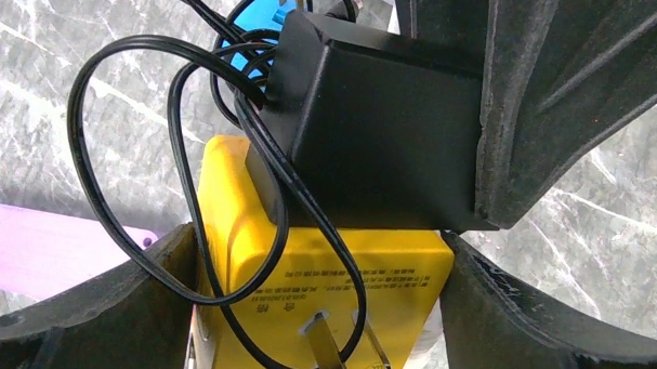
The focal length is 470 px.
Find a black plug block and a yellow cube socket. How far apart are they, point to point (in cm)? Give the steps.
Black plug block: at (369, 115), depth ≈ 10.4 cm
Yellow cube socket: at (404, 259), depth ≈ 11.8 cm
Gap across the image ≈ 3.5 cm
Depth gap = 11.8 - 10.4 = 1.4 cm
Distance = sqrt(gap across the image^2 + depth gap^2) = sqrt(3.5^2 + 1.4^2) = 3.8 cm
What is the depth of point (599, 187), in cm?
25.7
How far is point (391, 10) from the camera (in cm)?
29.1
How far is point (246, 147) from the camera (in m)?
0.133
